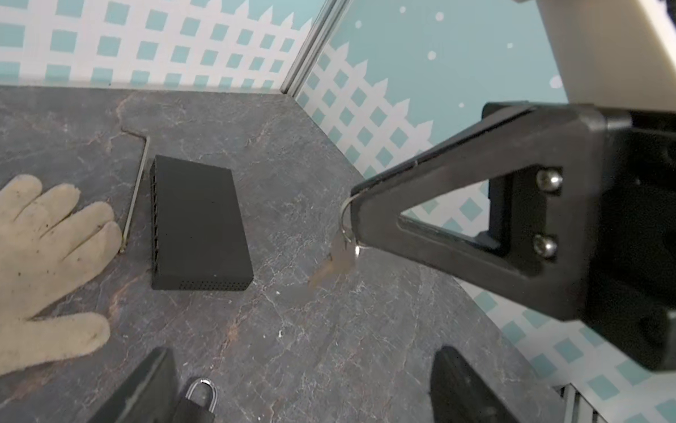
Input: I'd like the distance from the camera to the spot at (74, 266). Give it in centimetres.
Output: 32.6 centimetres
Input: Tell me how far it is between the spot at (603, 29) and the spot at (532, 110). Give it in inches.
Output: 1.3 inches
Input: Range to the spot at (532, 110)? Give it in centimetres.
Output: 14.1 centimetres
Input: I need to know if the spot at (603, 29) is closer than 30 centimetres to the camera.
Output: yes
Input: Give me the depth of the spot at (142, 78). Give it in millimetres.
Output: 580 millimetres
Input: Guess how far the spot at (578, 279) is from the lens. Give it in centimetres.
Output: 13.6 centimetres
